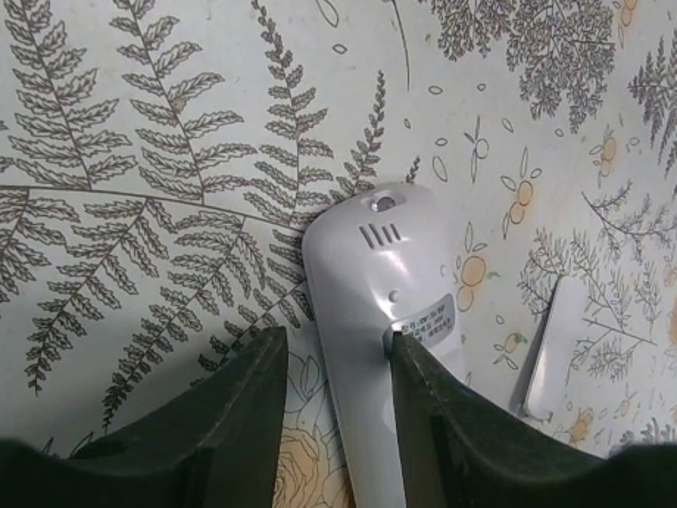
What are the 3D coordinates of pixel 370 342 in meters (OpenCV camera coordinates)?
(0.008, 0.023, 0.150)

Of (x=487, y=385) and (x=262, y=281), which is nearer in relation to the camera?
(x=262, y=281)

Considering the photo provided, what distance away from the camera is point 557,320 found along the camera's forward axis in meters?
0.24

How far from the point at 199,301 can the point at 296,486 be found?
0.07 m

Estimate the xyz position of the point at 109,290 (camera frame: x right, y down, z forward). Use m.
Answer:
(-0.048, 0.008, 0.122)

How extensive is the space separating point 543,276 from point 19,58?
0.19 m

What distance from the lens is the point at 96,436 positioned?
126mm

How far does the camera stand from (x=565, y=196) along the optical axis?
22.8cm

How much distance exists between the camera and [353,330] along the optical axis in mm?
149

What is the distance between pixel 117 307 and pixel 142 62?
51 mm

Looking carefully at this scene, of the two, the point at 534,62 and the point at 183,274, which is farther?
the point at 534,62

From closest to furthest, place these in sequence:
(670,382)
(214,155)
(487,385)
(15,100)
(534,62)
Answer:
(15,100)
(214,155)
(534,62)
(487,385)
(670,382)

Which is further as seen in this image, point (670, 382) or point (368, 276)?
point (670, 382)

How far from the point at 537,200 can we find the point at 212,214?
13.2 cm

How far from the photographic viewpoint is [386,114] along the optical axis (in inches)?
6.35

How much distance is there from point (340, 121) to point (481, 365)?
11.2cm

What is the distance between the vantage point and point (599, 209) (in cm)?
24.7

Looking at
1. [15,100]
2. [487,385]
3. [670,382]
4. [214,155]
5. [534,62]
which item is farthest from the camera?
[670,382]

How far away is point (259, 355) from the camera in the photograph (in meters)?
0.12

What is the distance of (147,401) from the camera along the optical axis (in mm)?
132

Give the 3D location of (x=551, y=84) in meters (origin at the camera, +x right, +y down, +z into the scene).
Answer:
(0.076, -0.060, 0.207)

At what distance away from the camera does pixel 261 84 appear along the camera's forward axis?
135 millimetres

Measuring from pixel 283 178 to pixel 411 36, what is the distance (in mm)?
57
